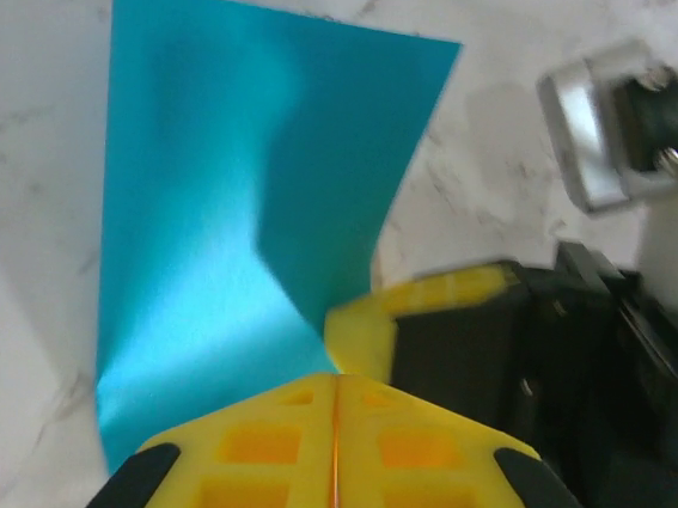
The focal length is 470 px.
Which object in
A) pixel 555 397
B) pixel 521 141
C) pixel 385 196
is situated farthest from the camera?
pixel 521 141

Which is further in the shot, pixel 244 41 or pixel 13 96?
pixel 244 41

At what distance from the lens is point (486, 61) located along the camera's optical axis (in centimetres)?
19.8

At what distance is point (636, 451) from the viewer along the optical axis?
0.333 feet

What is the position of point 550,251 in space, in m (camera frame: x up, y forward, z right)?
(0.001, 0.243, 0.109)

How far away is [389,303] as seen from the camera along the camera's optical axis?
154 mm

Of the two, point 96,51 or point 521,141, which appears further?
point 521,141

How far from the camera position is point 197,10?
13.0 cm

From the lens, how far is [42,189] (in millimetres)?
116

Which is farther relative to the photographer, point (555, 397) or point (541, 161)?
point (541, 161)

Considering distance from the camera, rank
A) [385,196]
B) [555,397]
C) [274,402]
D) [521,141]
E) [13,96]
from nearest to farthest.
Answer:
1. [274,402]
2. [13,96]
3. [555,397]
4. [385,196]
5. [521,141]

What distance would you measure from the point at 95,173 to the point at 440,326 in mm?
102

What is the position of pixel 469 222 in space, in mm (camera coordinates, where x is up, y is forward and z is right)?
(14, 206, 57)

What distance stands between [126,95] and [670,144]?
13.7cm

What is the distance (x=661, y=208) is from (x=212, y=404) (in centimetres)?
14.4

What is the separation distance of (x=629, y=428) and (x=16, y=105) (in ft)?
0.535

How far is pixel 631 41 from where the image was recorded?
26.1 cm

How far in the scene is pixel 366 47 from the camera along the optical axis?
0.164m

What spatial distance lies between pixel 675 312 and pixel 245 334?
12.2 centimetres

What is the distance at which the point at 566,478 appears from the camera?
0.123 m

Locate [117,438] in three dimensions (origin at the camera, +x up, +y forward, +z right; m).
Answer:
(-0.053, 0.134, -0.064)

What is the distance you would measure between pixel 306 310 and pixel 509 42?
14.8 cm

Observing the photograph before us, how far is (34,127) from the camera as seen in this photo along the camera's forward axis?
113mm
